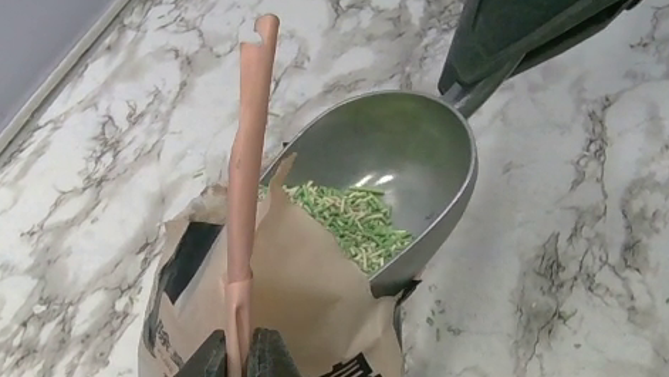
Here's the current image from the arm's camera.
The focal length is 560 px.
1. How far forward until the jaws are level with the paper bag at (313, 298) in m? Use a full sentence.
To be level with the paper bag, the gripper must still advance 0.030 m.
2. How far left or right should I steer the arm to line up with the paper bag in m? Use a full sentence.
Measured sideways from the fingers, the position of the paper bag is 0.022 m to the right.
